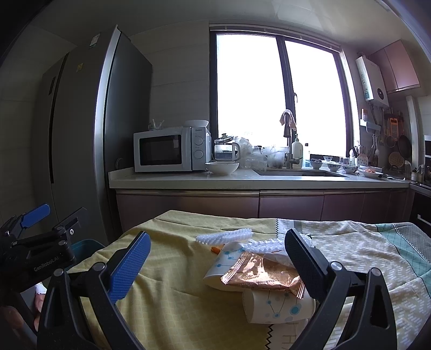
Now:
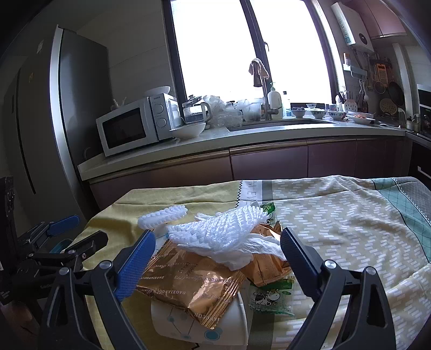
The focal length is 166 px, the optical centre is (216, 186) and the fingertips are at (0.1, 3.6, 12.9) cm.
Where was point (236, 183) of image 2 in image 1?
[273, 220]
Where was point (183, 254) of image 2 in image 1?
[262, 260]
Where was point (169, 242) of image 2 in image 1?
[246, 253]
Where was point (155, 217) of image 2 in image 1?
[220, 236]
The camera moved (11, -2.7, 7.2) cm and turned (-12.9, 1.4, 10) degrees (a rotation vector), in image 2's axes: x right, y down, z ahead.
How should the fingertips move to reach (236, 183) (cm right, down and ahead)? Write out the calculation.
Same point in image 1: (273, 220)
Lens distortion: too large to triangulate
Depth ≈ 38.9 cm
Right of the camera = (x − centre x) × depth / focal length = (236 − 216) × 38.9 / 166 = 4.7 cm
Down from the camera = (y − centre y) × depth / focal length = (183 − 186) × 38.9 / 166 = -0.7 cm
From the fingertips = (right, down, depth) − fingertips = (4.7, -0.7, 38.9) − (0.1, 3.6, 12.9) = (4.6, -4.3, 26.0) cm
Would the fingertips close on that exact spot? no
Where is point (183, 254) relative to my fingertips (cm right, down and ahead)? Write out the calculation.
Same point in image 1: (262, 260)
Lens distortion: too large to triangulate
Depth ≈ 16.3 cm
Right of the camera ≈ -3.6 cm
Down from the camera ≈ 7.1 cm
From the fingertips = (right, down, depth) − fingertips = (-3.6, 7.1, 16.3) − (0.1, 3.6, 12.9) = (-3.7, 3.5, 3.4) cm
Would the fingertips close on that exact spot? no
